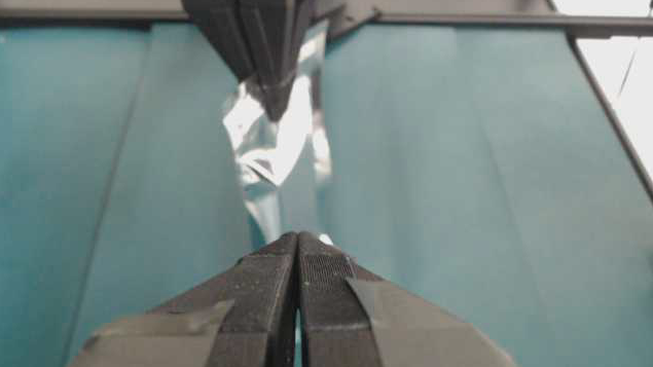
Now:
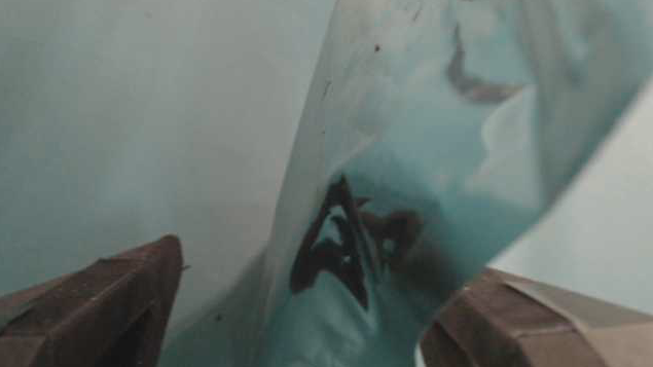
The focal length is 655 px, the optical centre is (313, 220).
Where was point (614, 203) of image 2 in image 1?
[440, 233]
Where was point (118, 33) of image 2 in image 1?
[185, 226]
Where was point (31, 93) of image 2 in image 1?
[157, 263]
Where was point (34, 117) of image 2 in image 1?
[161, 273]
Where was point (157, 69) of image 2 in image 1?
[206, 236]
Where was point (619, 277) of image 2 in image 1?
[443, 268]
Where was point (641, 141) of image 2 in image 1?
[455, 197]
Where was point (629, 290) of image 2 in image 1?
[449, 273]
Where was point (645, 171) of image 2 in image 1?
[458, 212]
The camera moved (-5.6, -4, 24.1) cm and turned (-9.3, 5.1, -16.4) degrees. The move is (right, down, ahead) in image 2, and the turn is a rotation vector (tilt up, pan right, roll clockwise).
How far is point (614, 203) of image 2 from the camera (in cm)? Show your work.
Match in image 1: (440, 233)
Lens distortion: small
With the camera's turn undone = (440, 233) rotated by (9.3, -5.1, 16.4) degrees = (388, 155)
Shift in x = 388 − 614 = -226 px
Pixels from centre = 388 − 313 = 75 px
Depth = (focal length × move right − pixels from centre × move ahead) ÷ shift = (655 × (-5.6) − 75 × 24.1) ÷ (-226) = (-3668 − 1807.5) ÷ (-226) = -5475.5 ÷ (-226) = 24.2 cm
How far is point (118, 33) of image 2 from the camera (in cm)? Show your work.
Match in image 1: (185, 226)
Lens distortion: small
With the camera's turn undone = (185, 226) rotated by (9.3, -5.1, 16.4) degrees = (140, 73)
Shift in y = 73 − 33 = 40 px
Pixels from centre = 73 − 220 = -147 px
Depth = (focal length × move down − pixels from centre × move ahead) ÷ shift = (655 × (-4) − (-147) × 24.1) ÷ 40 = (-2620 − (-3542.7)) ÷ 40 = 922.7 ÷ 40 = 23.1 cm
